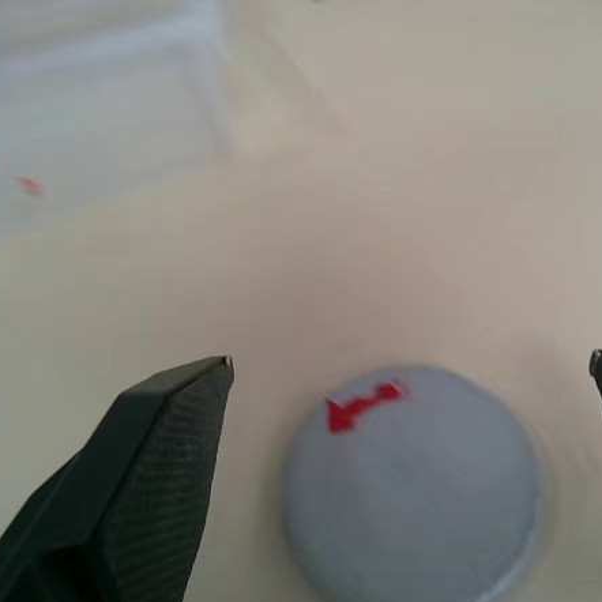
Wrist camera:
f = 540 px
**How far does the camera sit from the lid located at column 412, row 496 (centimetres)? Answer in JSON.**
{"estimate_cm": 10.0}

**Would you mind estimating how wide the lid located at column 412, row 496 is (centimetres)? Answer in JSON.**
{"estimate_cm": 4.9}

